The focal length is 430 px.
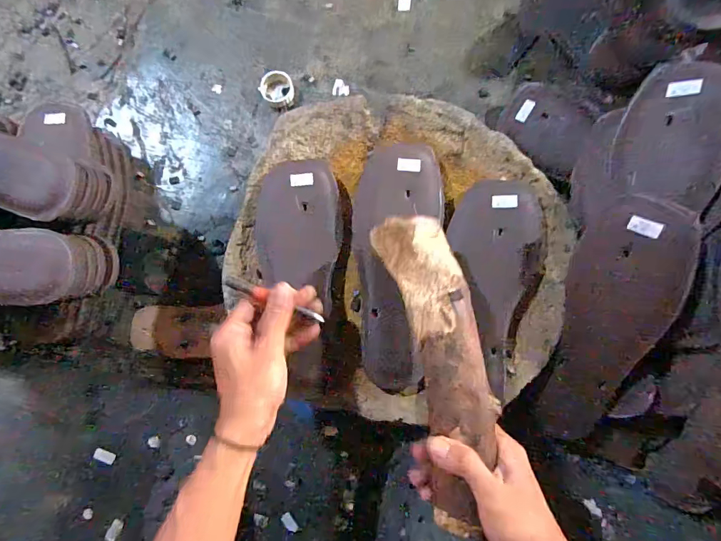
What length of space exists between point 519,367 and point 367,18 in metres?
0.477

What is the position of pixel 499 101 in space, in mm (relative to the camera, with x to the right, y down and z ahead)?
(172, -210, 545)

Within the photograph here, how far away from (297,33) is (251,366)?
0.460m

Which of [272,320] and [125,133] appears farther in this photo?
[125,133]

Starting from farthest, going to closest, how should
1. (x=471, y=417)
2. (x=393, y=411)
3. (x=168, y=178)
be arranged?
1. (x=168, y=178)
2. (x=393, y=411)
3. (x=471, y=417)

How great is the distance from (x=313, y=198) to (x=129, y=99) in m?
0.321

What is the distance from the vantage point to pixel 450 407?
1.165 feet

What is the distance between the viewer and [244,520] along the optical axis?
477mm

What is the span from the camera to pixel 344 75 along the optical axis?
1.849 feet

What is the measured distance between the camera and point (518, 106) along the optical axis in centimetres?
53.5

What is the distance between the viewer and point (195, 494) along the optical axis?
0.993 feet

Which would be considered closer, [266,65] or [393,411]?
[393,411]

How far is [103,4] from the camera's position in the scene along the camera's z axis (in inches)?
22.79

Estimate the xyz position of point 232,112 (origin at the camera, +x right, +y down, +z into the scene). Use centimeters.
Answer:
(-17.1, -21.1, 56.2)

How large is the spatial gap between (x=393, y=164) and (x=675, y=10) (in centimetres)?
33.2

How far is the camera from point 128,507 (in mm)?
503

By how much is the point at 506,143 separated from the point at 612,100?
0.126 m

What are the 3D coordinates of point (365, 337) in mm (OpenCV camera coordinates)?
(5, 71, 453)

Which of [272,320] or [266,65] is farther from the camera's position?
[266,65]

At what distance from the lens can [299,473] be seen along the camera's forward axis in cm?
50.2

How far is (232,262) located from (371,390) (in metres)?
0.203

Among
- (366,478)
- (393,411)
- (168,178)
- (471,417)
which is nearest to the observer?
(471,417)

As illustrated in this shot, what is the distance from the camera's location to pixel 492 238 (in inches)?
17.92
